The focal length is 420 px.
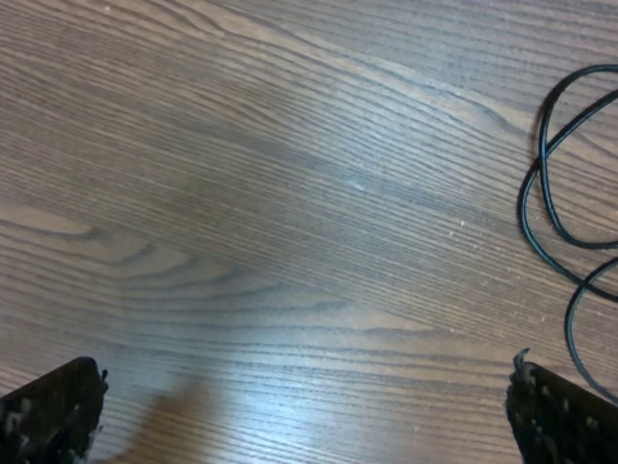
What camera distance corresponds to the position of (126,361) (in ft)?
0.998

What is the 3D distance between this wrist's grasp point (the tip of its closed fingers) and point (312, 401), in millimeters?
240

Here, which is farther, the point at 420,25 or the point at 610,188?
the point at 610,188

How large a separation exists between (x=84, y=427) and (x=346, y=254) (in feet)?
0.731

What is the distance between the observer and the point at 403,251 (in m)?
0.298

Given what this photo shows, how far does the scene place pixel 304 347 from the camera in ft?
1.009

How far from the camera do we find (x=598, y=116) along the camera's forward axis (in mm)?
286

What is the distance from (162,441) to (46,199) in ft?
0.646

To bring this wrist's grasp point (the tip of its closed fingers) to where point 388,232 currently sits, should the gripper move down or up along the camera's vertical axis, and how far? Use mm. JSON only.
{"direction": "up", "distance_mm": 34}

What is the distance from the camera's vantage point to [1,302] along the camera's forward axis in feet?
0.959

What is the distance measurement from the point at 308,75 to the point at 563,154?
7.26 inches

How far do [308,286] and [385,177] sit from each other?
0.094m

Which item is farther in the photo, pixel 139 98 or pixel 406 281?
pixel 406 281

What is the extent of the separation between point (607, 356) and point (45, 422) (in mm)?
373

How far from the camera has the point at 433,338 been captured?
0.310 m

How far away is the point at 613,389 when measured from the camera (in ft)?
1.060

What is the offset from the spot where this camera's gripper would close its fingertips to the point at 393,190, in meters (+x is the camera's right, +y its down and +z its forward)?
(0.059, -0.063, 0.195)

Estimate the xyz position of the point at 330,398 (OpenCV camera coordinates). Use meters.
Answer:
(0.016, 0.126, 0.316)

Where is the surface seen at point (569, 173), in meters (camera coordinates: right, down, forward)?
(0.183, -0.041, 0.292)

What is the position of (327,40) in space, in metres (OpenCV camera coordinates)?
(0.012, -0.124, 0.271)

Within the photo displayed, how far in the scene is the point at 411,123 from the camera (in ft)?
0.926

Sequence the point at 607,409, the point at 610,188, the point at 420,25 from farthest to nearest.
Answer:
1. the point at 610,188
2. the point at 420,25
3. the point at 607,409

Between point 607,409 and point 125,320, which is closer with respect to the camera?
point 607,409

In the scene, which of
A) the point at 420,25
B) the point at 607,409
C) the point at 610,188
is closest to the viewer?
the point at 607,409

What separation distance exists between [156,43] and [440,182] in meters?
0.210

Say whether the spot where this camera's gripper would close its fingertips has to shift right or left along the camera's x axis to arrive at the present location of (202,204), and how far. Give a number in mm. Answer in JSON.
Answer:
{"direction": "left", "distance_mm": 71}

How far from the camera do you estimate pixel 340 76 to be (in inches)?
10.84
